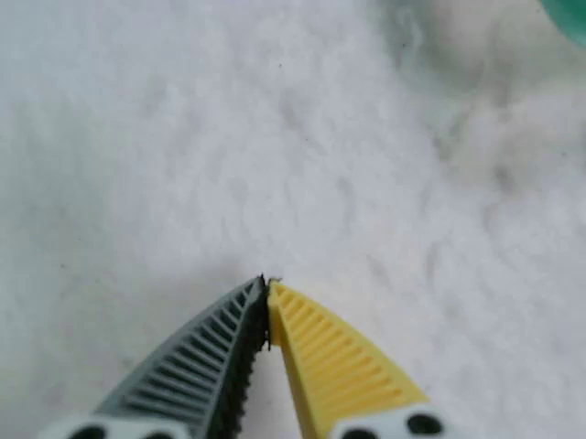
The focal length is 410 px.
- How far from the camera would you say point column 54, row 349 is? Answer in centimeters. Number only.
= 15.1
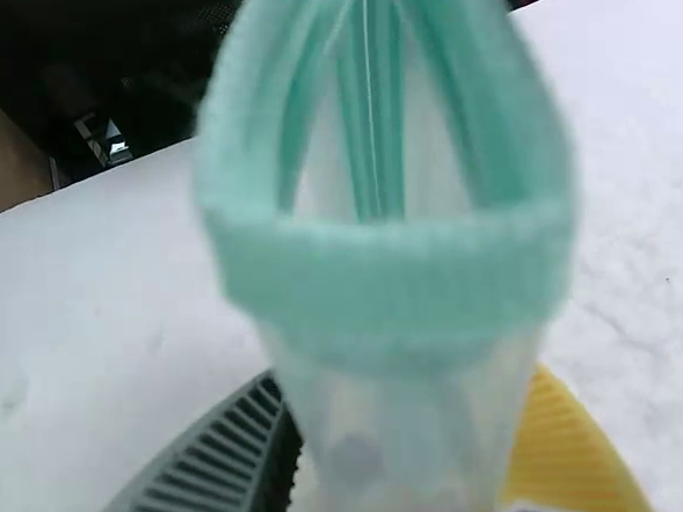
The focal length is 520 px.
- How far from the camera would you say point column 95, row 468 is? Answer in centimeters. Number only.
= 26.2
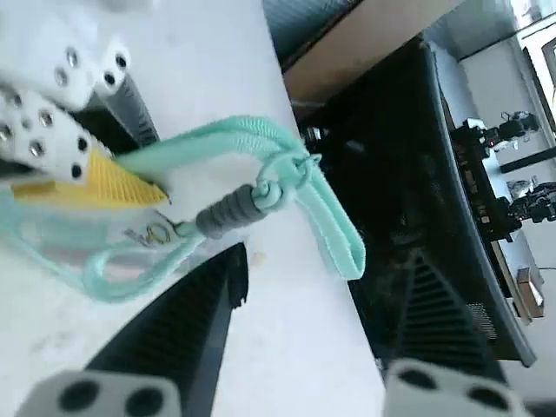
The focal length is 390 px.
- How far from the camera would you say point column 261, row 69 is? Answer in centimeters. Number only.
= 54.2
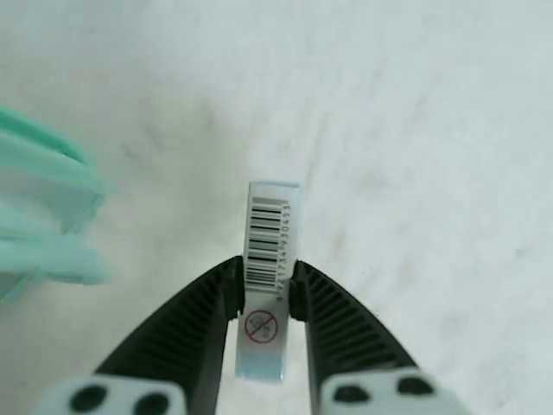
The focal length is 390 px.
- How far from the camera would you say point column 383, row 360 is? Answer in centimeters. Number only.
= 8.6
